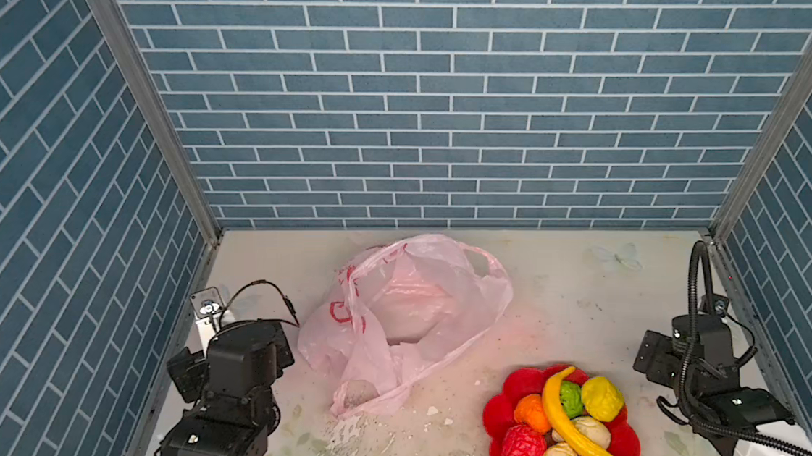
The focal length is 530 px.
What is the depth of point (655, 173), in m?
1.15
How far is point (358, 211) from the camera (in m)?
1.23
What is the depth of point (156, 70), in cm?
96.5
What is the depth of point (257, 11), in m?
0.89
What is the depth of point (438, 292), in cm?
110.6
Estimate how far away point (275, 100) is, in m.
1.01
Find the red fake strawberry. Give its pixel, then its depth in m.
(522, 445), 0.833 m
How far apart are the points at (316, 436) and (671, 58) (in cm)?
91.5
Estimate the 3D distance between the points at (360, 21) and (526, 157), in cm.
42.1
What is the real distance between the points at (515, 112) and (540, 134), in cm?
7.6
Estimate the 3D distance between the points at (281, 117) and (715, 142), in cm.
87.5
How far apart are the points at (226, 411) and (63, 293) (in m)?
0.43
